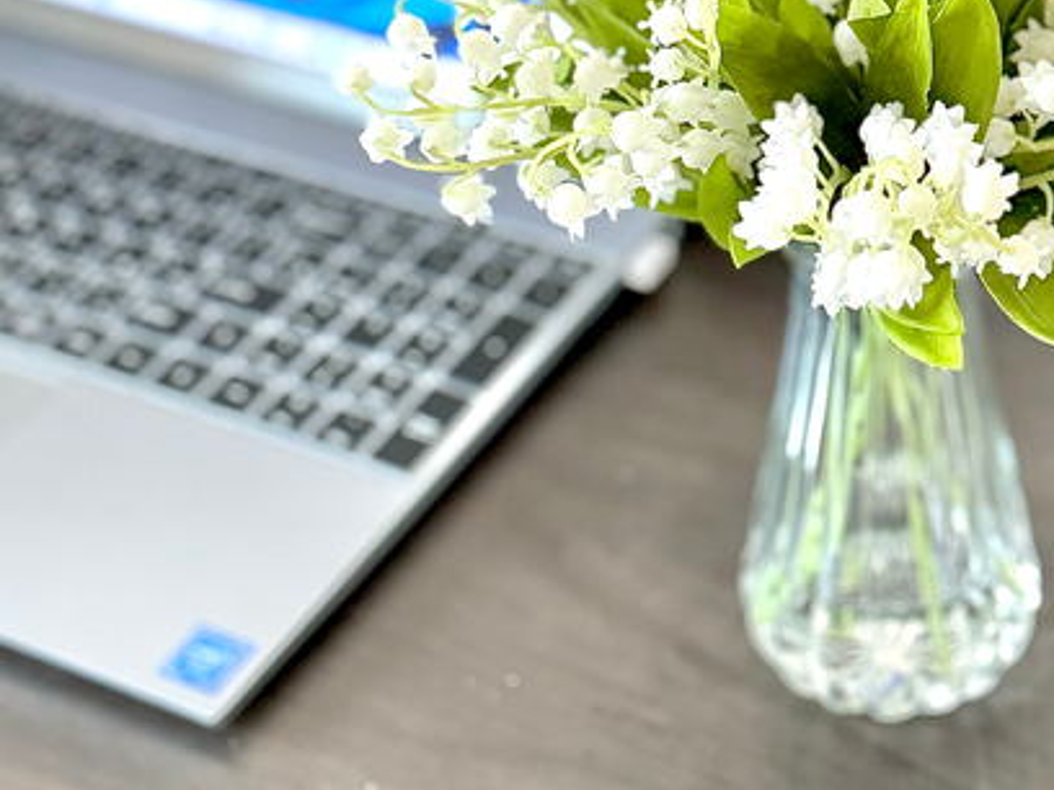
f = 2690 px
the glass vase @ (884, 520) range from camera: 560 millimetres
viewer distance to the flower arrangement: 462 millimetres
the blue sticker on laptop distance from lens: 581 millimetres
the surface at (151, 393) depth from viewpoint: 657 millimetres
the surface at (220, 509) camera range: 620 millimetres
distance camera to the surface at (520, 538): 622 millimetres
